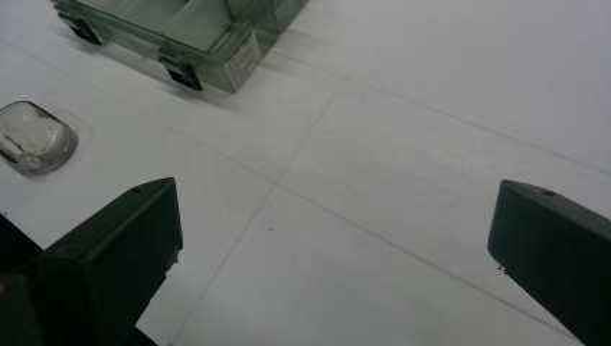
is the surface at column 531, row 304 more distant from the lens than the surface at column 446, row 183
Nope.
Tell me the distance from the viewpoint to the surface at column 310, row 192. Answer in inches.
The camera is 7.5 inches from the surface at column 310, row 192.
What's the range from the camera to the surface at column 368, row 238? Answer in inches.
It's about 6.9 inches away.
